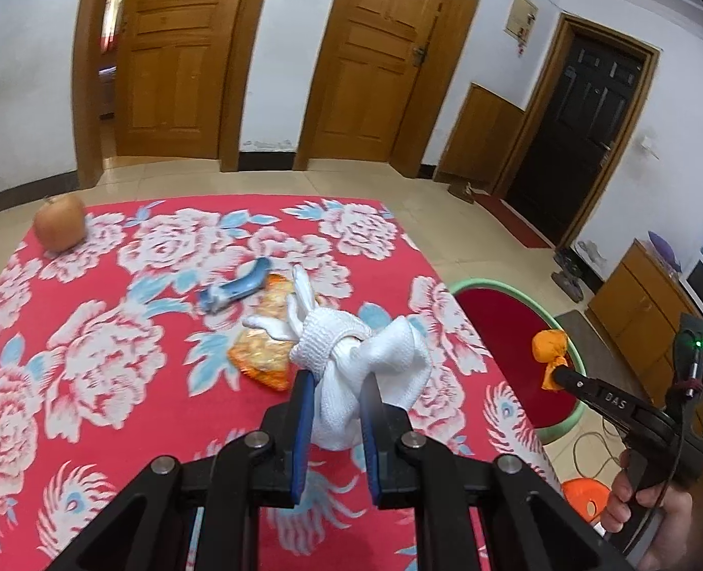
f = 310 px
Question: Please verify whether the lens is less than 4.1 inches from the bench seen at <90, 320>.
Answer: No

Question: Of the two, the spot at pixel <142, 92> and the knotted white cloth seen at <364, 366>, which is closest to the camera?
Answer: It's the knotted white cloth seen at <364, 366>.

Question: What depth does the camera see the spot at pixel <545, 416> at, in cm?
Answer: 36.5 centimeters or so.

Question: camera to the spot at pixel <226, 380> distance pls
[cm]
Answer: Close to 20.8 centimeters.

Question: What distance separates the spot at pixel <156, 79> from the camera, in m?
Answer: Roughly 1.303 meters.

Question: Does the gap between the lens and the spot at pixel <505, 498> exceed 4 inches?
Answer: No

